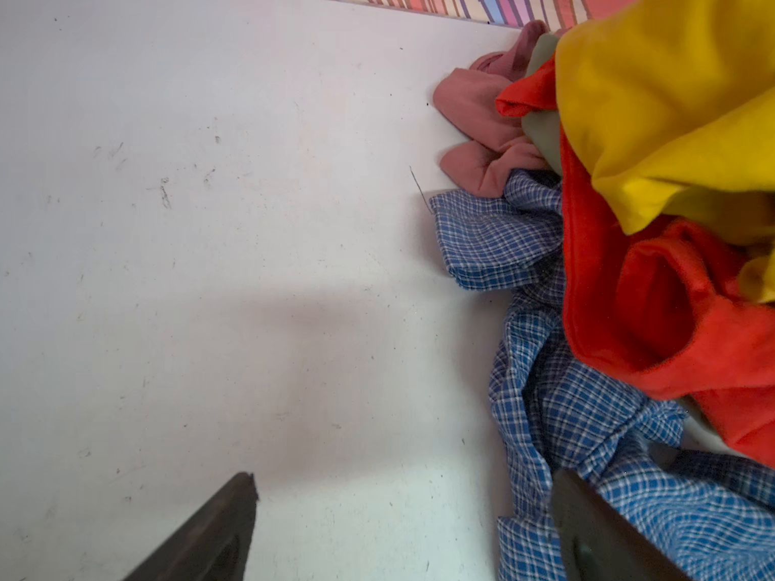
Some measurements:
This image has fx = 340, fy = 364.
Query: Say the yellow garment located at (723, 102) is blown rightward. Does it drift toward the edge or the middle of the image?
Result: the edge
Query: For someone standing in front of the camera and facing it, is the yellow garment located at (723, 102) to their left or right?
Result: left
